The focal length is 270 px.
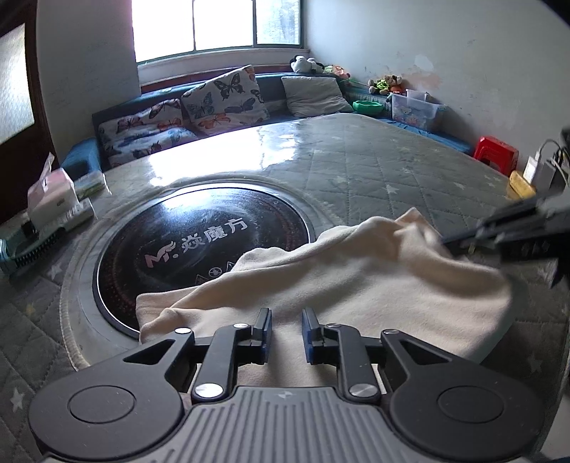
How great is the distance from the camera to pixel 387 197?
0.32 m

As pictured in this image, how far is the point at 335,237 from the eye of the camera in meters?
0.20

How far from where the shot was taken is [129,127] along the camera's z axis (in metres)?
1.38

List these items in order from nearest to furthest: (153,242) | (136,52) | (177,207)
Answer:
(153,242), (177,207), (136,52)

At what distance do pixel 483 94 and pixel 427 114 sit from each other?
0.53 m

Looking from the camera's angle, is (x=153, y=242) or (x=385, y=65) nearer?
(x=153, y=242)

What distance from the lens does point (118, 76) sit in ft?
4.25

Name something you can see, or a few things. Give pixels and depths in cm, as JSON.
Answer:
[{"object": "quilted grey table cover", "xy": [392, 167], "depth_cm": 39.0}, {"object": "black round cooktop", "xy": [200, 249], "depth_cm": 25.1}, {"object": "cream garment", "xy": [356, 281], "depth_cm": 18.0}, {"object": "red stool", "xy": [497, 150], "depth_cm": 122.8}]

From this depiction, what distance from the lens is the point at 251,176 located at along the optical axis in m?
0.36

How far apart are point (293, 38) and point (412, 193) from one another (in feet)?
10.69

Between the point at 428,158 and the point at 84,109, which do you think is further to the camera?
the point at 84,109

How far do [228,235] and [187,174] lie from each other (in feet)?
0.57

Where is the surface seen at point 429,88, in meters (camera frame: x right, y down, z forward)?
(1.210, -1.368, 1.688)

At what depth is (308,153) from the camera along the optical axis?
42.9cm

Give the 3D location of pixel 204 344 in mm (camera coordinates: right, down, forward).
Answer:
(-29, 34, 89)

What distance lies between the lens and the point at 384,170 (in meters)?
0.38

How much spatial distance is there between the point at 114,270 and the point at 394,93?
7.877 ft

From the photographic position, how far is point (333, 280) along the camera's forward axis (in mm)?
180
